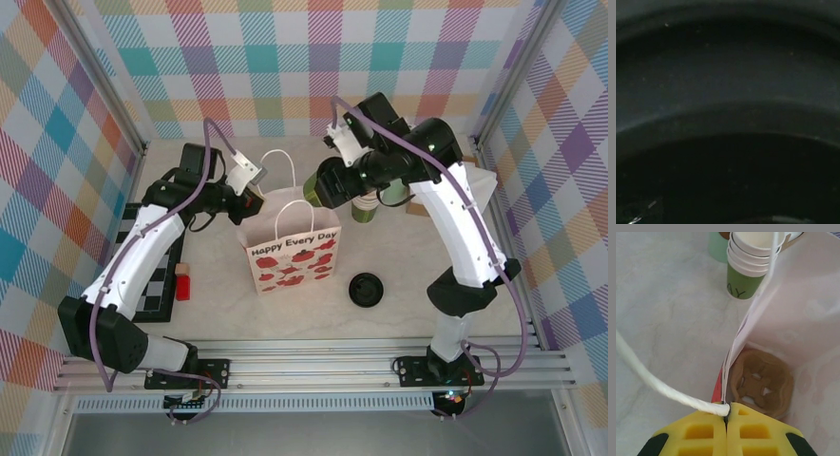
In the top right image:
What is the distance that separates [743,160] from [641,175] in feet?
0.047

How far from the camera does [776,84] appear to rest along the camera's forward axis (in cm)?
5.2

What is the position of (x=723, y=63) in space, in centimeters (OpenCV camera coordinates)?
(-0.1, -0.7, 5.5)

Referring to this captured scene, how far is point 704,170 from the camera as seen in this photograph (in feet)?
0.193

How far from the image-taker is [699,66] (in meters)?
0.055

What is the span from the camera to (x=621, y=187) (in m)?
0.059

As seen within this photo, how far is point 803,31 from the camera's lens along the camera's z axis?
0.061 metres

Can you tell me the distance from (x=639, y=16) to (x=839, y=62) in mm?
29

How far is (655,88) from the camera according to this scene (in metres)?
0.053

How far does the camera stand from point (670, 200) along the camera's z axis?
61 mm

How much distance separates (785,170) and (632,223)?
0.024m

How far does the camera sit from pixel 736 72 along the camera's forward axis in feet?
0.175

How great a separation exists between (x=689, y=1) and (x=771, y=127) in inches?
0.80

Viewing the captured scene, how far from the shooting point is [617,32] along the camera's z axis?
2.32 inches

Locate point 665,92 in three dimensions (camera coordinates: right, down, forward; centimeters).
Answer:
(-0.8, -0.3, 5.2)

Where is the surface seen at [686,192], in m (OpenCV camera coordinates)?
(-0.006, 0.011, 0.061)

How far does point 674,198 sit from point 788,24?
3.0cm
